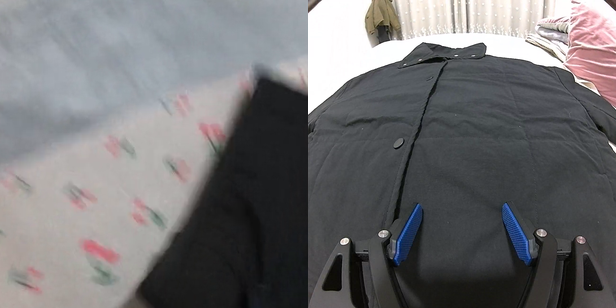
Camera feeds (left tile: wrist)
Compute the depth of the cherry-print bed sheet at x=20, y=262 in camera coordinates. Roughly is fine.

13 cm

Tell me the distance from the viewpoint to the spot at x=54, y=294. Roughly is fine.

12 cm

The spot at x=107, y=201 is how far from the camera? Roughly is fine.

14 cm

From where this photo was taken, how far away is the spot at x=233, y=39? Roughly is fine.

24 cm

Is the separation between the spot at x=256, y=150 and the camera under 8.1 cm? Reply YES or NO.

NO

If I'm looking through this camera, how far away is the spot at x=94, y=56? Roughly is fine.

22 cm

